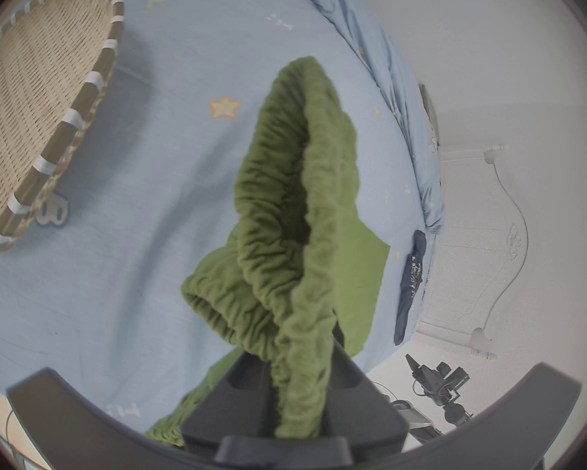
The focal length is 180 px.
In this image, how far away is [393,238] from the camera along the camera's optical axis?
0.503 m

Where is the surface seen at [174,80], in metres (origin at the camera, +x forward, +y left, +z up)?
(0.128, 0.127, 0.165)

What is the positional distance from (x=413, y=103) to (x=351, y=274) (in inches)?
23.40

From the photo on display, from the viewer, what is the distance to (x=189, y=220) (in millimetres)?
164

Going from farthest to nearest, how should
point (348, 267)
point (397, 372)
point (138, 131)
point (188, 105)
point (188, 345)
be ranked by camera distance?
point (397, 372)
point (348, 267)
point (188, 345)
point (188, 105)
point (138, 131)

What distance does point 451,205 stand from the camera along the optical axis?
1.011m

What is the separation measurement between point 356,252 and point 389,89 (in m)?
0.511

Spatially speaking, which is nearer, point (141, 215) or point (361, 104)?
point (141, 215)

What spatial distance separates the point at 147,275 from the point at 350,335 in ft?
1.312

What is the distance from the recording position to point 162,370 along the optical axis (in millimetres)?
148

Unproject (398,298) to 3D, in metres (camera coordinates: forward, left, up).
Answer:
(0.608, -0.400, -0.246)

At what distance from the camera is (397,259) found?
1.779ft

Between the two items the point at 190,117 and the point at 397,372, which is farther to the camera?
the point at 397,372

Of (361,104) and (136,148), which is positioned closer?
(136,148)

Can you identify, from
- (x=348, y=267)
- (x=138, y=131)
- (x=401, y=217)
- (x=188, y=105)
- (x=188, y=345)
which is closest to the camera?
(x=138, y=131)

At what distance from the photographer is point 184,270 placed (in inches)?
6.47

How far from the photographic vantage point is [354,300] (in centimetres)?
35.7

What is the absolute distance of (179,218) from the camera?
0.157 metres

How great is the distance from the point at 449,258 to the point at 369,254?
1.050 m

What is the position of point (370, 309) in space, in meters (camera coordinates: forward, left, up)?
(0.427, -0.199, -0.194)

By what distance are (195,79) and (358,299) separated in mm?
461

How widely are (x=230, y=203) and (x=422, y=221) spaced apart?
2.913 ft

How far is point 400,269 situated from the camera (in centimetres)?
57.8
